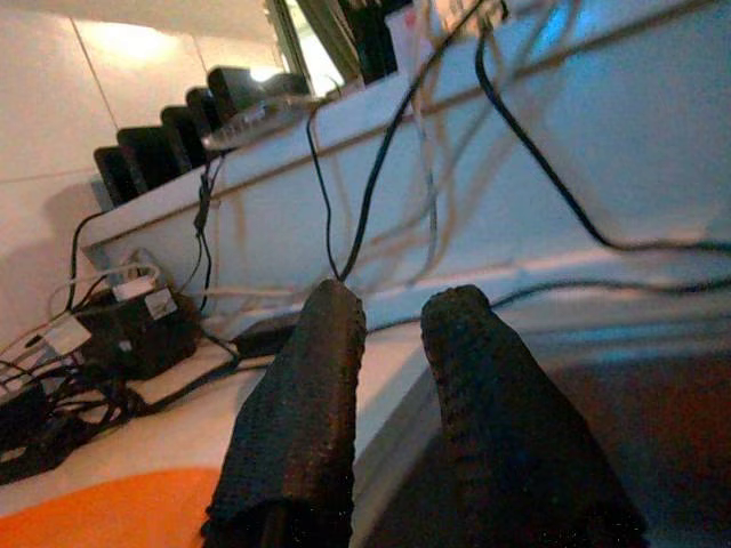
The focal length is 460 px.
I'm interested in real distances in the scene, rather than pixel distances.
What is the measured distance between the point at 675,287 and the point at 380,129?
0.280 metres

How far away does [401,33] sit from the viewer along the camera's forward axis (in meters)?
0.450

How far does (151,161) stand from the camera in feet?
2.294

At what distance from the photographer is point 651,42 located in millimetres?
318

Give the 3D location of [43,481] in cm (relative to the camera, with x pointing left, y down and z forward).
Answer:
(29.5, 19.5, 41.6)

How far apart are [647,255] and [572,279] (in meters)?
0.059

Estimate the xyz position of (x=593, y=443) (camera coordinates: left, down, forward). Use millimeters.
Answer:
(-32, 25, 64)

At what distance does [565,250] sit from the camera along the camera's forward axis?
0.400 metres

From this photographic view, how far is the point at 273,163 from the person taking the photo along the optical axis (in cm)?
50.0

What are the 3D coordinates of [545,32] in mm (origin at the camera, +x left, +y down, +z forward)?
(-129, -170, 323)

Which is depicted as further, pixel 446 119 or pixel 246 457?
pixel 446 119

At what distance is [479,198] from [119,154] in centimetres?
61.3

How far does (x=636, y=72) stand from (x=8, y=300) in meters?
0.827

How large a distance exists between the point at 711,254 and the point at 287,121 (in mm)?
383

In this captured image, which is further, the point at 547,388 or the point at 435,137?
the point at 435,137

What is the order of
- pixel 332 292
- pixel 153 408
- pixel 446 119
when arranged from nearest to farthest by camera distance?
pixel 332 292 → pixel 446 119 → pixel 153 408

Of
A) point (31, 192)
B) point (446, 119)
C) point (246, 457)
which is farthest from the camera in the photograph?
point (31, 192)

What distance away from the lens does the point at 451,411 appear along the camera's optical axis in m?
0.074

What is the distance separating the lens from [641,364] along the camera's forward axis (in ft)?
0.981

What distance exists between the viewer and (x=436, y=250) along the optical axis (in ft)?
1.519

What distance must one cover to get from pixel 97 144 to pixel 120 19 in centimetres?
27.9

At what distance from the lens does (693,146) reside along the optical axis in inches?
12.93

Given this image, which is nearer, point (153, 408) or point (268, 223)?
point (153, 408)
